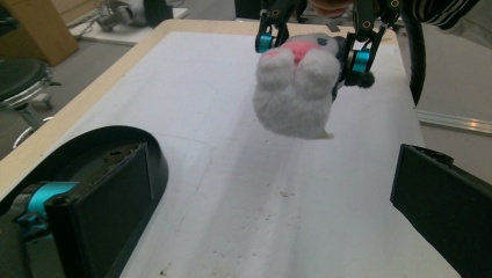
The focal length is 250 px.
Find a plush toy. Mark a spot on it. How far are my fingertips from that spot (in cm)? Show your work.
Where the fingertips would meet: pixel (267, 155), depth ≈ 11.4 cm
Plush toy: pixel (299, 68), depth ≈ 13.5 cm
Ahead = object depth − fingertip depth = 13.5 − 11.4 = 2.1 cm
Right of the fingertips ≈ 1.9 cm
Down from the fingertips ≈ -4.5 cm
Straight-line distance = √(ahead² + right² + down²) = √(2.1² + 1.9² + (-4.5)²) = 5.3 cm
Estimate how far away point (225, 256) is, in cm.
24.4
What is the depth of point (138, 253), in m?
0.252
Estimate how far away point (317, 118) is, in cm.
14.2
